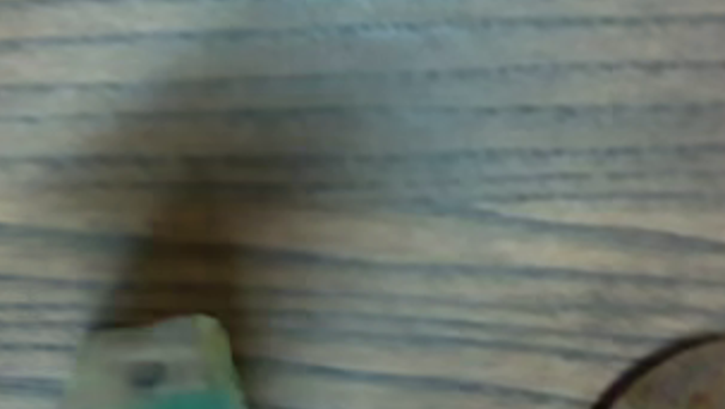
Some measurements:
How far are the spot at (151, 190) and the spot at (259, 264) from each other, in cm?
2.6 centimeters

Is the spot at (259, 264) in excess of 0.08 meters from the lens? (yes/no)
Yes

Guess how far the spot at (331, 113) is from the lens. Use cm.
15.1 centimeters

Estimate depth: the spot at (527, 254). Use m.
0.158 meters

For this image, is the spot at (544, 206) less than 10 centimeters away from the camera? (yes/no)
No

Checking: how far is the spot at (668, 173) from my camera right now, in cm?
16.0 centimeters

